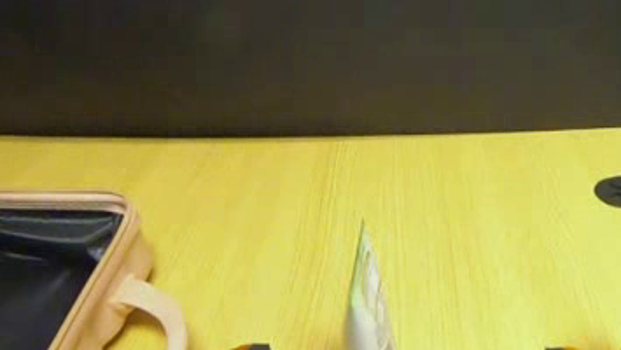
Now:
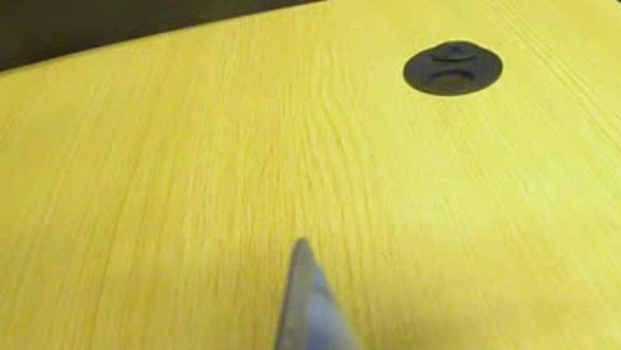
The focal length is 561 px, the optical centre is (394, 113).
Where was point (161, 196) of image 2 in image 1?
[468, 244]
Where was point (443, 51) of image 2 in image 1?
[616, 181]
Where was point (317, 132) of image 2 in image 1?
[549, 219]
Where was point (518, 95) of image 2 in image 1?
out of view
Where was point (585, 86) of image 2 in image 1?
out of view
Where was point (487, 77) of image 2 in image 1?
out of view
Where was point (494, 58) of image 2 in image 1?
out of view
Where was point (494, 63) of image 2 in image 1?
out of view
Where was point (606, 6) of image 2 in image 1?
out of view
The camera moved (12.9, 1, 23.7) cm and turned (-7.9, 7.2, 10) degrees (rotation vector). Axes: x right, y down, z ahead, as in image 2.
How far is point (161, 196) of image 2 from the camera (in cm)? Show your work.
In image 1: (468, 244)
Lens distortion: too large to triangulate
Estimated depth ≈ 24.8 cm
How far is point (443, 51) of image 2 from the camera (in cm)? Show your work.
In image 1: (616, 181)
Lens distortion: too large to triangulate
Estimated depth ≈ 33.2 cm
